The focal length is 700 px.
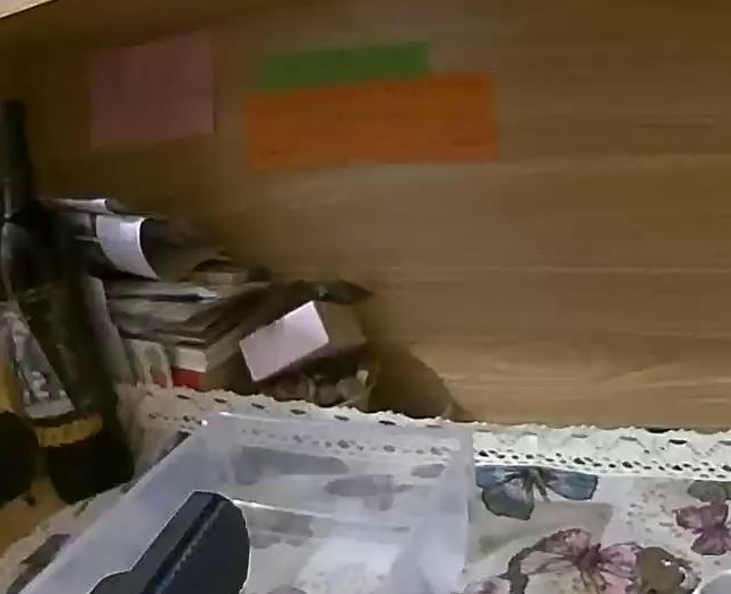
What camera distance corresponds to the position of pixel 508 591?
33.4 centimetres

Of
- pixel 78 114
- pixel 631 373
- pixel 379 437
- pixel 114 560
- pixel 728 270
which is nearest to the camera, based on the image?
pixel 114 560

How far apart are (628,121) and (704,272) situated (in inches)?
4.70

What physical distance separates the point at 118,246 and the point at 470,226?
0.258 m

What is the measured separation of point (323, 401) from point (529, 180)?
0.213 meters

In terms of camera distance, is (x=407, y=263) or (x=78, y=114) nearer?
(x=407, y=263)

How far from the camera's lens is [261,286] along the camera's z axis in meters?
0.548

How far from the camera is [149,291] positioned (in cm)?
51.2

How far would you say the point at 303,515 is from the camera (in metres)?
0.426

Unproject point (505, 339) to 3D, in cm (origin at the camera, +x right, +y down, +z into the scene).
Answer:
(10.5, 3.2, 51.9)

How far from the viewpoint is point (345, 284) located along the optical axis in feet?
1.710

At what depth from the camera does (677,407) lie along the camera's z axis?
0.480m

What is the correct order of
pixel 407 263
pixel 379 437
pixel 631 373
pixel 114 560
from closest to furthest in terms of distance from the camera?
pixel 114 560, pixel 379 437, pixel 631 373, pixel 407 263

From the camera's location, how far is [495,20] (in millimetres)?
455

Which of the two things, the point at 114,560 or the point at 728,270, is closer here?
the point at 114,560

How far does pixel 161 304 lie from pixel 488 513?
0.270 meters

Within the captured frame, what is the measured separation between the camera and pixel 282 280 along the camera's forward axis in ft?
1.903

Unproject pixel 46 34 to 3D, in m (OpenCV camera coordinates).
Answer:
(-0.245, -0.188, 0.454)

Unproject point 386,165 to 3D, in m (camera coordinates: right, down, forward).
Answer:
(0.014, -0.097, 0.518)

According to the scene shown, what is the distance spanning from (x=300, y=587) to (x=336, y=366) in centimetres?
19.8

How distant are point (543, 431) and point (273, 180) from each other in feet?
0.946

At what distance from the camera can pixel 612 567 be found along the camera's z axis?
1.104ft

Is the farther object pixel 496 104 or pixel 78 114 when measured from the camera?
pixel 78 114
